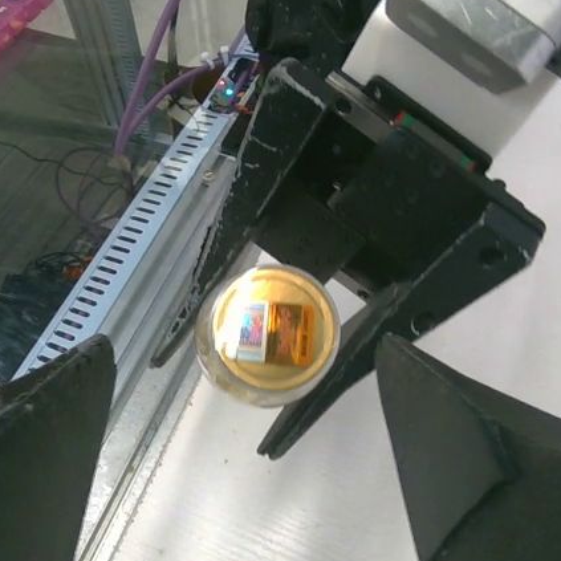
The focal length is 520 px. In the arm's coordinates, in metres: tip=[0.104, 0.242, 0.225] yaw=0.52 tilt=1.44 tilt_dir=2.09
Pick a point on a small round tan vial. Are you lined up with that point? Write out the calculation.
Small round tan vial: pixel (268, 326)
Where the gripper would land, going straight down: (246, 349)
Offset right in the picture ≈ 0.006 m
Offset up in the picture ≈ 0.007 m
Picture right, in the arm's axes = (cos(yaw), sin(yaw)) = (cos(0.52), sin(0.52)) = (0.868, 0.497)
Picture up, in the arm's axes = (-sin(yaw), cos(yaw)) = (-0.497, 0.868)
Move = offset right · picture right + offset up · picture up = 0.006 · (0.868, 0.497) + 0.007 · (-0.497, 0.868) = (0.002, 0.009) m
Goal = tip + move = (0.104, 0.242) + (0.002, 0.009) = (0.106, 0.251) m
Distance to move = √(0.002² + 0.009²) = 0.009 m
Lined up (within 0.02 m)? 0.009 < 0.02, so yes
